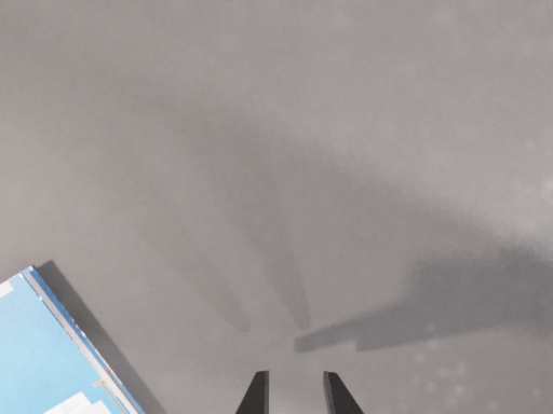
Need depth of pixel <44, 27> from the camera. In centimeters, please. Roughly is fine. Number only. 17
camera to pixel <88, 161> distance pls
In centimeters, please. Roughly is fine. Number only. 18
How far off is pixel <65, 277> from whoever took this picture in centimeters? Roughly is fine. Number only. 19
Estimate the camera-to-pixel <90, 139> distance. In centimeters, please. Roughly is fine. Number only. 18
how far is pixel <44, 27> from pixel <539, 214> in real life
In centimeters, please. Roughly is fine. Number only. 20
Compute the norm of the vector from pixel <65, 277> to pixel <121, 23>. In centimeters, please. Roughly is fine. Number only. 10
